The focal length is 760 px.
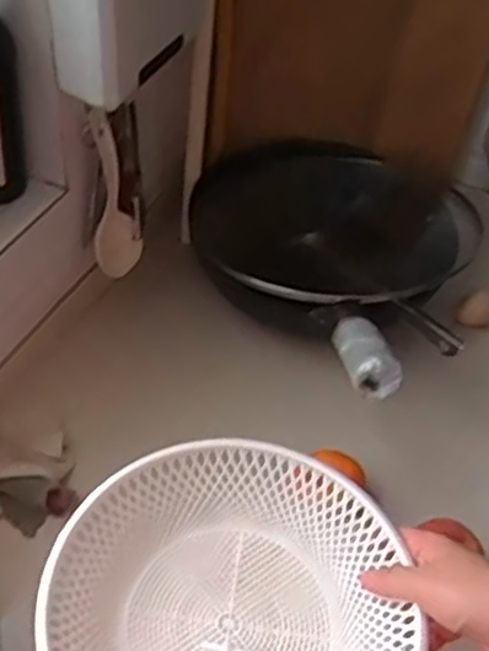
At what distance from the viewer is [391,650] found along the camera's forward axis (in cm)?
51.1

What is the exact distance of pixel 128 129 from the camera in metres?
0.855

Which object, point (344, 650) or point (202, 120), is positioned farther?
point (202, 120)

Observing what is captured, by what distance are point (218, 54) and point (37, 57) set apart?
0.875 feet

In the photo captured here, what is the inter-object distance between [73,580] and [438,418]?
1.574ft

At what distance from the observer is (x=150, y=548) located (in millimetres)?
584

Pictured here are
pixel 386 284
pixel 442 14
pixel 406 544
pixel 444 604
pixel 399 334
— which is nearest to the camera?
pixel 444 604

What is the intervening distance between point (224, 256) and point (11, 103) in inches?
13.13

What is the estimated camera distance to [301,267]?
38.58 inches

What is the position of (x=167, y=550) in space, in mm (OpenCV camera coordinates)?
(-61, 179, 585)

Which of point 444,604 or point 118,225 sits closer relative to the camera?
point 444,604

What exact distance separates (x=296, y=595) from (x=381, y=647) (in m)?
0.074

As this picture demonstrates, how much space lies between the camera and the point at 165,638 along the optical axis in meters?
0.538

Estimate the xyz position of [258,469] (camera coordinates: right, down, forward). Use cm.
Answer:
(1.1, 11.5, 59.9)

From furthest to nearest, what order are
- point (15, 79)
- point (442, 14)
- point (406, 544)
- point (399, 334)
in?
point (442, 14) → point (399, 334) → point (15, 79) → point (406, 544)

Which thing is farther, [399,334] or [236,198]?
[236,198]

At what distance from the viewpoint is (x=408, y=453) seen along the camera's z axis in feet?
2.704

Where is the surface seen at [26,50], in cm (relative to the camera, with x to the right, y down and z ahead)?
(-20.8, -25.8, 74.6)

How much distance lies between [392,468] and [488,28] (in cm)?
61.8

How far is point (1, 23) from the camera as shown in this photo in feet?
2.345

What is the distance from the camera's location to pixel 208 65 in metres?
0.931

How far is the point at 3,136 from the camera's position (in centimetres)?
75.5

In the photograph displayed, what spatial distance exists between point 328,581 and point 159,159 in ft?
1.964
